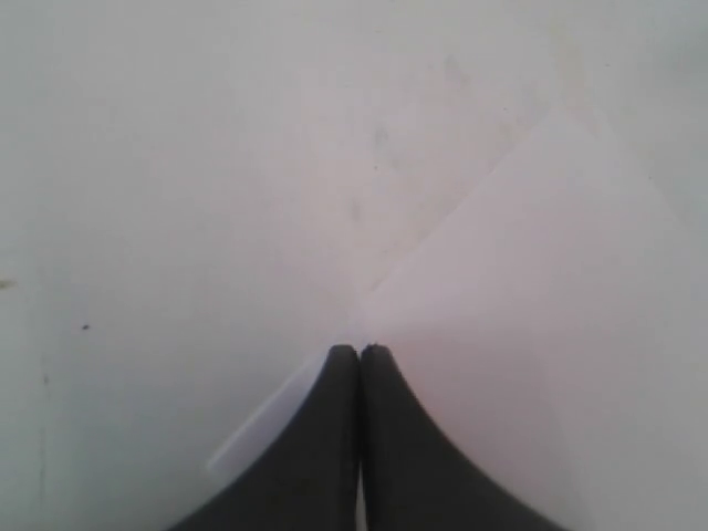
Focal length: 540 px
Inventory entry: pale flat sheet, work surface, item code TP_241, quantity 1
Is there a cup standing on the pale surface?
No, there isn't.
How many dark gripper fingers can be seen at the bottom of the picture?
Two.
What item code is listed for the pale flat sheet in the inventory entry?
TP_241
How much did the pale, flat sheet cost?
The photo can't tell me that.
What is the depth value of the paper located at <531, 311>? In inches, please. No need to be exact. Digits only.
7
